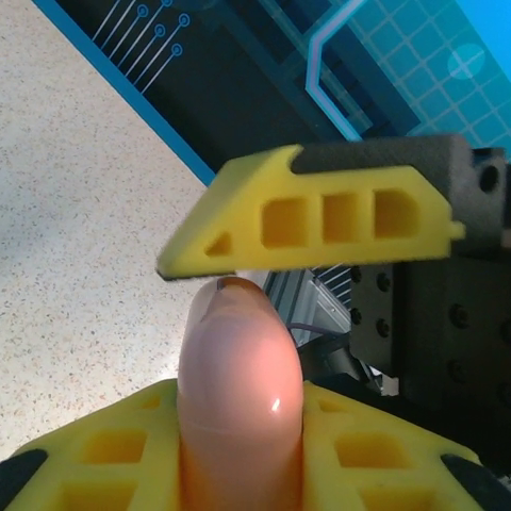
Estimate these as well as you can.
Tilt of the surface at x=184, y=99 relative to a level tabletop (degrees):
90
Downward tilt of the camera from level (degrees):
31
